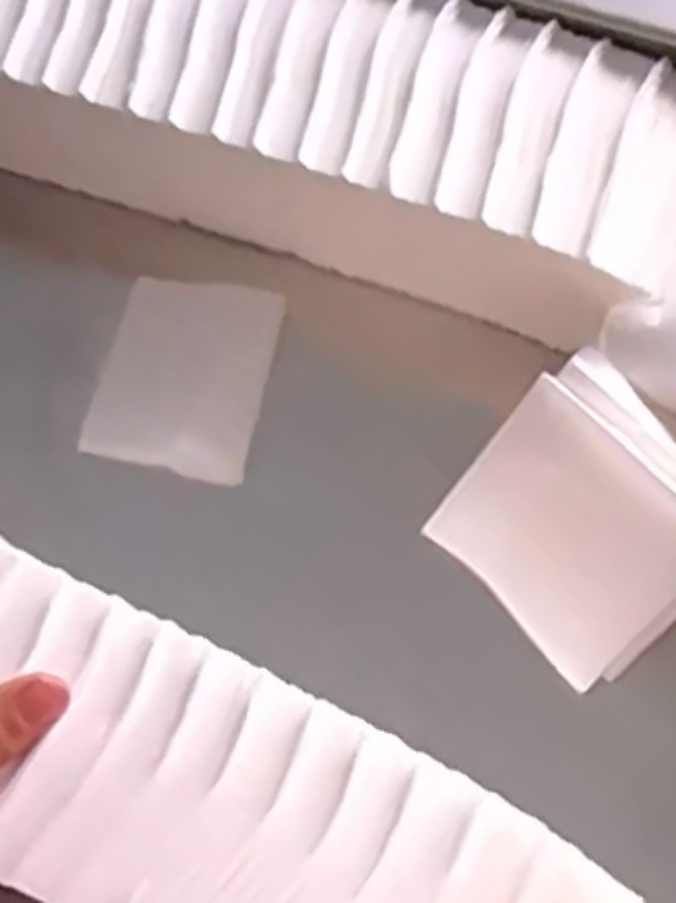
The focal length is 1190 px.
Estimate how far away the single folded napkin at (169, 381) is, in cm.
54.1
